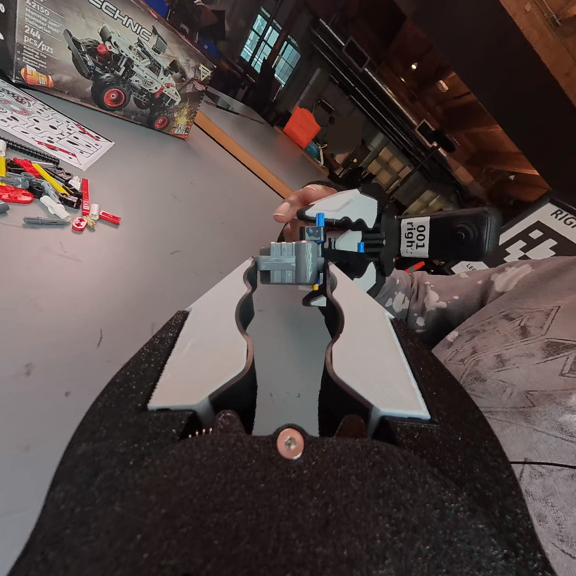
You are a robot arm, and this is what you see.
Tell me by how much the sticker sheet near (53, 134) is farther from the camera than the lego assembly near (293, 263).
Around 13.3 centimeters
Work out how far the set box near (103, 59) is from the camera's viewpoint.
Around 31.7 centimeters
Distance of pixel (526, 58) from the lens?
Around 274.6 centimeters
Now determine: the desk near (156, 280) or pixel (462, 64), which is farther from the camera?
Pixel (462, 64)
Any idea how far the desk near (156, 280) is from the sticker sheet near (53, 134)?
Around 21.6 centimeters
what is distance of pixel (214, 159) to the camera
Around 54.6 centimeters
